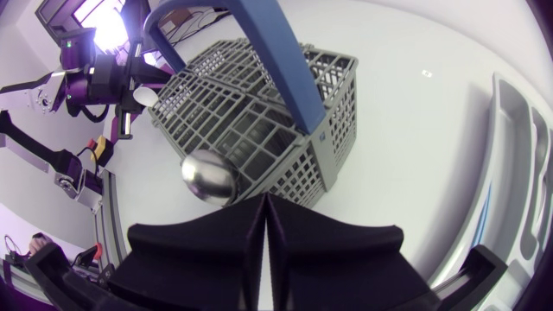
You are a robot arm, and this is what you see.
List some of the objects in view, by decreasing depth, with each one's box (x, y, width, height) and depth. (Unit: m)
white spoon: [133, 86, 26, 21], 0.213 m
metal spoon: [181, 149, 57, 57], 0.097 m

